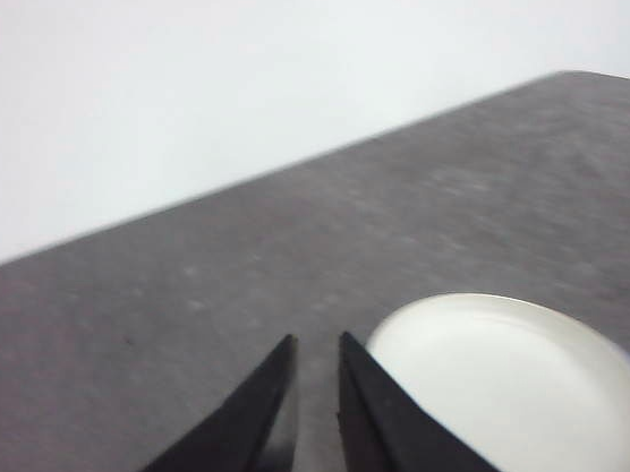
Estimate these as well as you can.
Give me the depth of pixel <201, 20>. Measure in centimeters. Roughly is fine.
73 cm
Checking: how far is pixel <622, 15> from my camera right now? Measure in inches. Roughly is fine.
47 in
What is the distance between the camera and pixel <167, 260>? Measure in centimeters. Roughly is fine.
67 cm
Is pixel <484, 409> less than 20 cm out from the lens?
Nope
